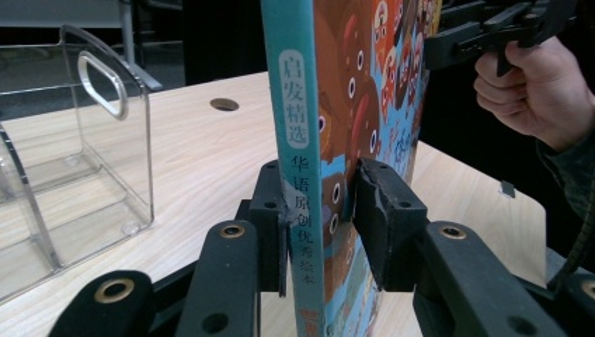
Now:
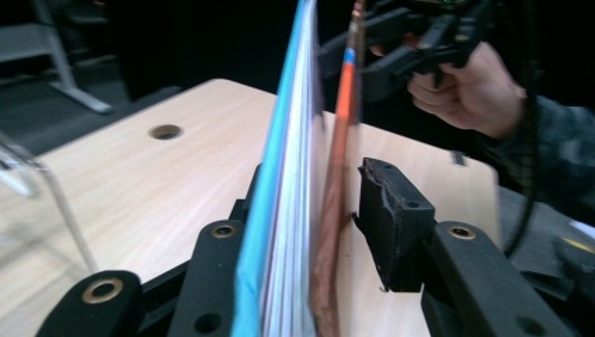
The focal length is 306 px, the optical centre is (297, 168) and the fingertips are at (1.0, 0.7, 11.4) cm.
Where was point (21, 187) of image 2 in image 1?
[109, 106]
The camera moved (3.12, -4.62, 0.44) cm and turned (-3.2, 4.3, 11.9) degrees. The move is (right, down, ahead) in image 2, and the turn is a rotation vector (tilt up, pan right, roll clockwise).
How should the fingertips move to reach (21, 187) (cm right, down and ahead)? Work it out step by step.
In image 1: (109, 106)
Lens distortion: small
Corrected for the turn = (109, 106) rotated by (3.2, -4.3, -11.9) degrees = (62, 130)
Shift in y = 130 − 187 = -57 px
Pixels from centre = 130 − 168 = -38 px
Depth = (focal length × move down − pixels from centre × move ahead) / shift = (306 × (-4.62) − (-38) × 0.44) / (-57) = (-1413.72 − (-16.72)) / (-57) = -1397 / (-57) = 24.5 cm
Right of the camera ≈ -22.4 cm
Down from the camera ≈ 1.5 cm
From the fingertips = (right, down, depth) − fingertips = (-22.4, 1.5, 24.5) − (1.0, 0.7, 11.4) = (-23.4, 0.8, 13.1) cm
Between the fingers? no
